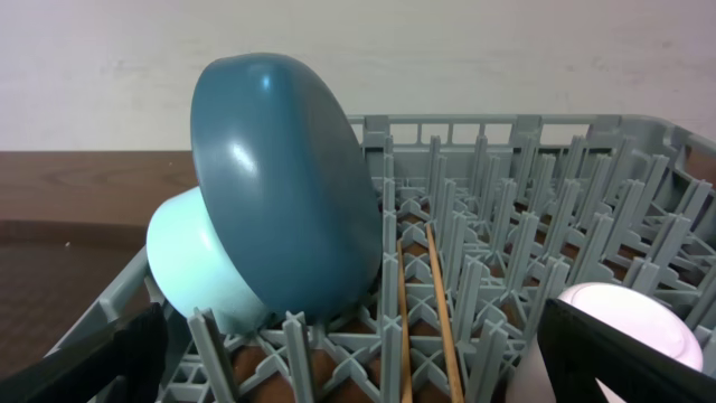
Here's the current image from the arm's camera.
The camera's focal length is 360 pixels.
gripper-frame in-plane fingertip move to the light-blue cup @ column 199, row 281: 9.7 centimetres to the left, then 6.8 centimetres down.
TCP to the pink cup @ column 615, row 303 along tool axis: 6.9 centimetres.
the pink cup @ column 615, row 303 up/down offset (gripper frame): 4.9 centimetres down.
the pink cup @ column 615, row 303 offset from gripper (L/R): 12.9 centimetres to the right.
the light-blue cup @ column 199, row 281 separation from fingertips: 16.1 centimetres.
